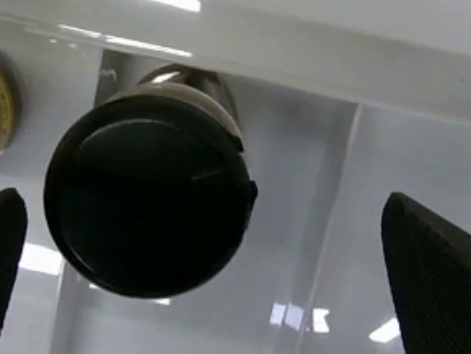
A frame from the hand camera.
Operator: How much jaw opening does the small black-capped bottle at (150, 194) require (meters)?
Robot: About 0.040 m
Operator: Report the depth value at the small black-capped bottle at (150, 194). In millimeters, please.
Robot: About 122 mm
